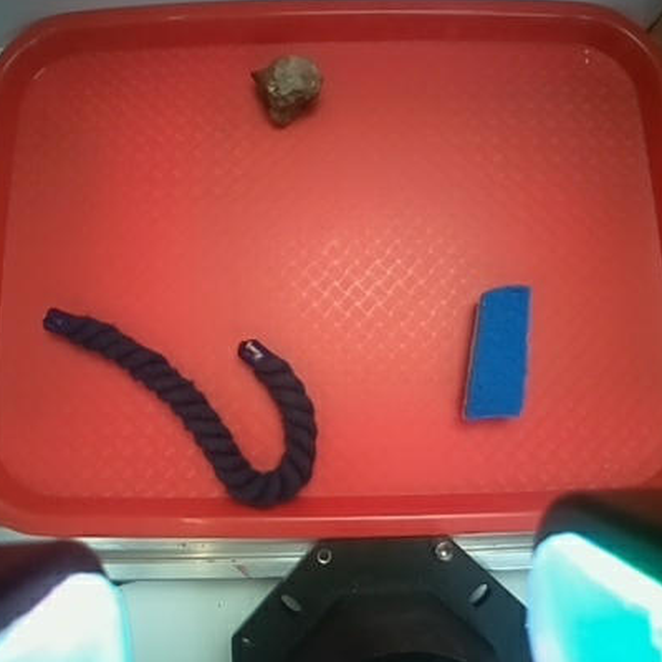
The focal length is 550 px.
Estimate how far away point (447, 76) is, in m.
0.32
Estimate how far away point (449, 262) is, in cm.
30.5
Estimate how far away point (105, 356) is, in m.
0.28
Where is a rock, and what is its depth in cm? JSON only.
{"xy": [290, 90], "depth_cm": 29.2}
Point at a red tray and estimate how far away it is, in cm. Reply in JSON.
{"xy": [326, 446], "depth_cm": 28.9}
